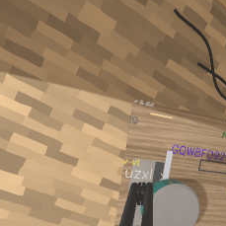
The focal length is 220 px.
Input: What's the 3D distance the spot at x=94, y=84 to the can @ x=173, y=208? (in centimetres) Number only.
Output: 19.4
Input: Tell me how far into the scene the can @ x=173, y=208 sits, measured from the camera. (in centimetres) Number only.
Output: 27.2
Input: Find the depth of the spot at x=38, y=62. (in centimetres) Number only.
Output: 29.7
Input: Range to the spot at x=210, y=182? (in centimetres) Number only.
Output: 31.8
